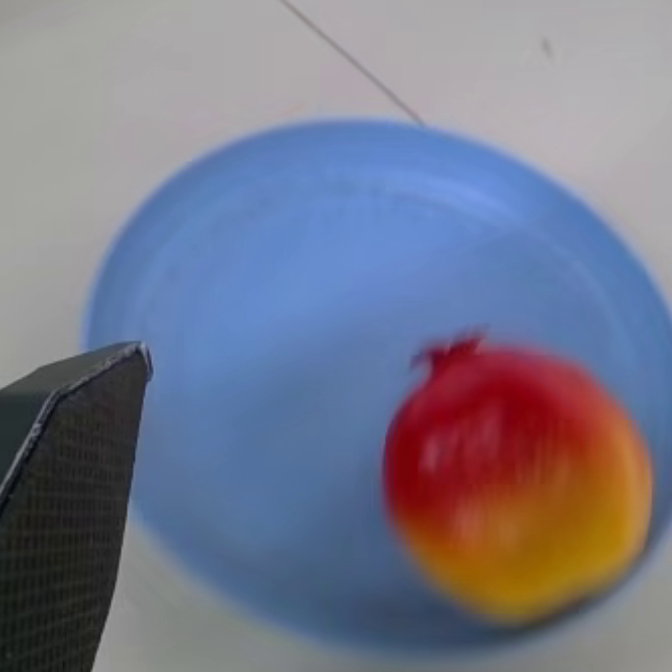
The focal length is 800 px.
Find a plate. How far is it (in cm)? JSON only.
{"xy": [281, 303], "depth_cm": 27.7}
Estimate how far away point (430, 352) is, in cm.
26.9
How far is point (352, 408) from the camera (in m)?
0.256
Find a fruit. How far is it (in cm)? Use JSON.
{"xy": [517, 481], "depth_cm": 18.5}
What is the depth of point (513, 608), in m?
0.191
